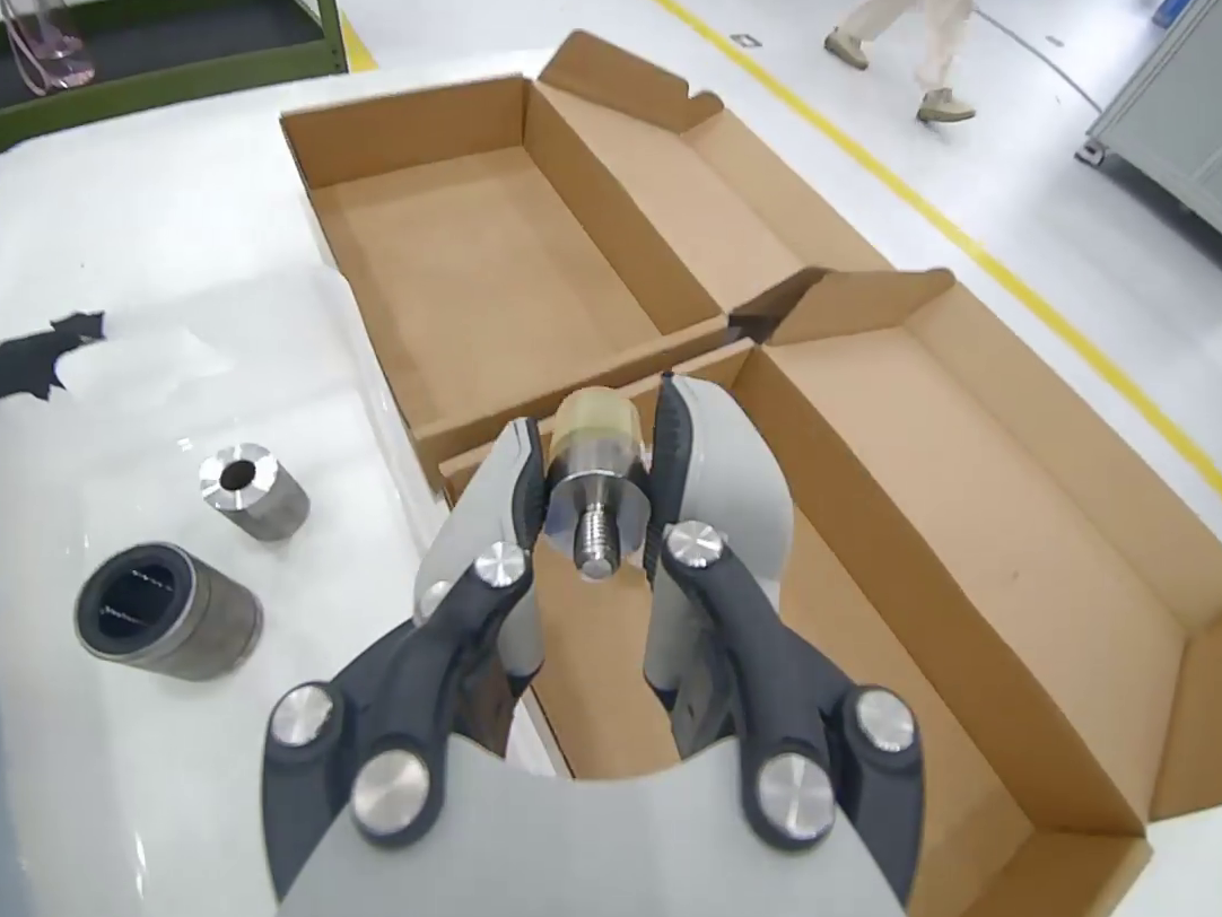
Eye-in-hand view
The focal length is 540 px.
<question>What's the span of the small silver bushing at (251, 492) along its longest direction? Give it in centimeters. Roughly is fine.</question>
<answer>6 cm</answer>
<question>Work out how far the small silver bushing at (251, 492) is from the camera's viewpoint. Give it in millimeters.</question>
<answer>272 mm</answer>
